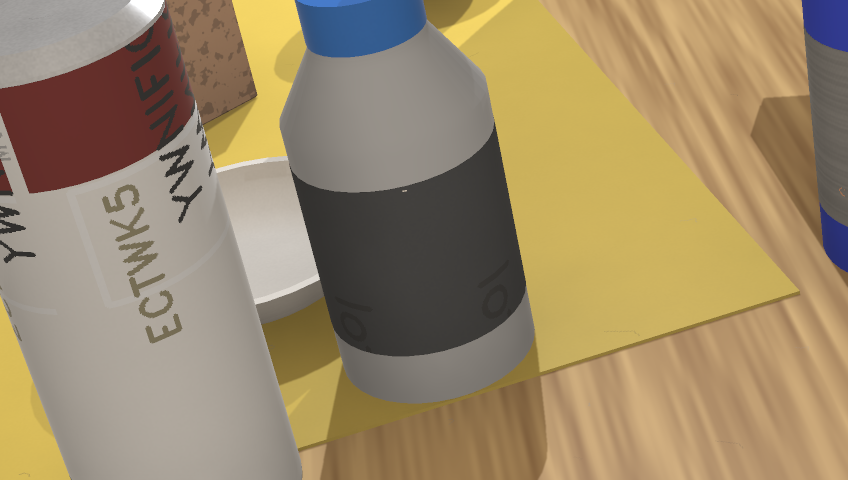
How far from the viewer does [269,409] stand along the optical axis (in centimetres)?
39.3

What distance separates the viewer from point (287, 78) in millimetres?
625

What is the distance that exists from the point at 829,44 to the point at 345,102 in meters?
0.120

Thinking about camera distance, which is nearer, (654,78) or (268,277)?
(268,277)

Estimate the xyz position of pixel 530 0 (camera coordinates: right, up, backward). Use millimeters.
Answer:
(40, 90, -643)

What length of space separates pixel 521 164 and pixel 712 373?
0.130 meters

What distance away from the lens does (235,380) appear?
1.245ft

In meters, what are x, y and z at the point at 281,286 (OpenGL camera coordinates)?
(-0.041, -0.013, -0.492)

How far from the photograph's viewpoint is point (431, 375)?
1.415 ft

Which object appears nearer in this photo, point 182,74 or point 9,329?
point 182,74

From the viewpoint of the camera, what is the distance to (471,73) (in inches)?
16.30

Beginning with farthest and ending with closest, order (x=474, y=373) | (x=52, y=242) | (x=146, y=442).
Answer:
(x=474, y=373)
(x=146, y=442)
(x=52, y=242)

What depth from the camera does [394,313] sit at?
423mm

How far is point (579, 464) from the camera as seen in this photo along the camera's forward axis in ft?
1.328

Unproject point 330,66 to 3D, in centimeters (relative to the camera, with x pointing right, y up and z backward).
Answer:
(-2.2, 4.1, -40.2)

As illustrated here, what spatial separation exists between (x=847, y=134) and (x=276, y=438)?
0.161 m

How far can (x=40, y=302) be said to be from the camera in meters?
0.358

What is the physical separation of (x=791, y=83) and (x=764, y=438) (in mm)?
181

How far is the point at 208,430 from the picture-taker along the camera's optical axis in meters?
0.378

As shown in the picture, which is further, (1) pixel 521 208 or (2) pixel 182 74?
(1) pixel 521 208

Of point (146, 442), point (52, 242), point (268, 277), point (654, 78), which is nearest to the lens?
point (52, 242)

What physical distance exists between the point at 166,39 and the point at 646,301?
0.543 feet

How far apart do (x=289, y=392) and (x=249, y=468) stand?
6.5 cm
